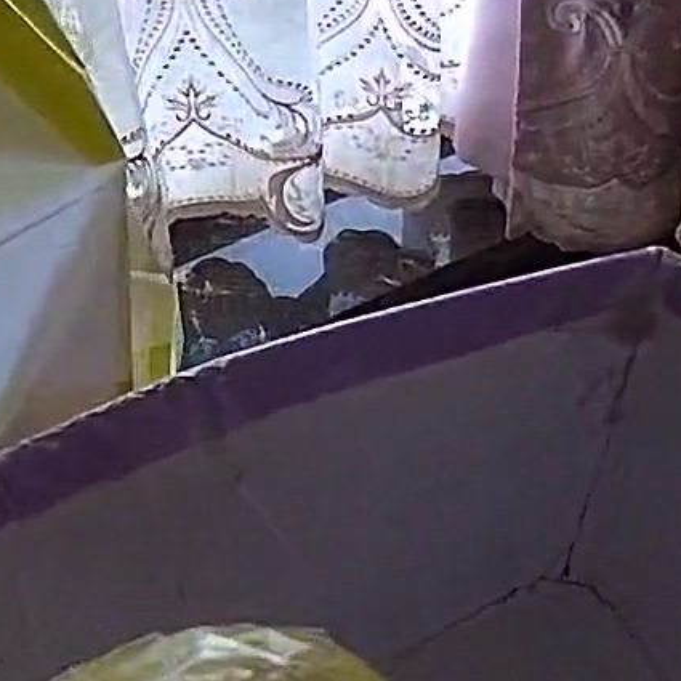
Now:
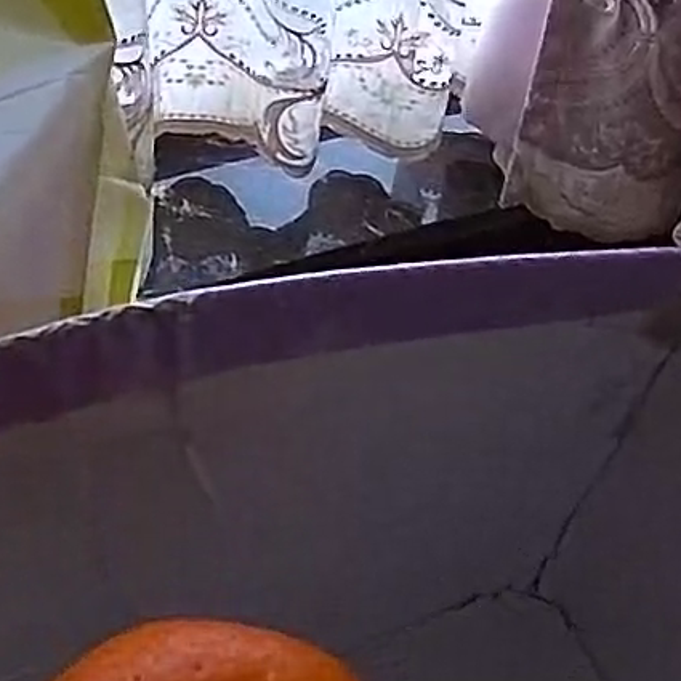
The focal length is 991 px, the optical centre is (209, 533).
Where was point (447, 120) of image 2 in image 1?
[444, 163]
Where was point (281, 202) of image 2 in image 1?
[298, 269]
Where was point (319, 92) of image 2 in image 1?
[316, 156]
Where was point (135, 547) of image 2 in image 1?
[210, 579]
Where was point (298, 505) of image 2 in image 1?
[342, 525]
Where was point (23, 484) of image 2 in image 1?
[110, 535]
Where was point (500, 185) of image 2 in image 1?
[504, 217]
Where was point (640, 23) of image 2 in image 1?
[606, 37]
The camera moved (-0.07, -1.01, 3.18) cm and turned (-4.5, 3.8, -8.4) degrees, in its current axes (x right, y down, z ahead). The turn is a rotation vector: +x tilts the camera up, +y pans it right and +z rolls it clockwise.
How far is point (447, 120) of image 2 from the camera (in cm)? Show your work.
In image 1: (444, 163)
Lens distortion: too large to triangulate
Depth ≈ 105.3 cm
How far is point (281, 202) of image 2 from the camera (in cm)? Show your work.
In image 1: (298, 269)
Lens distortion: too large to triangulate
Depth ≈ 110.0 cm
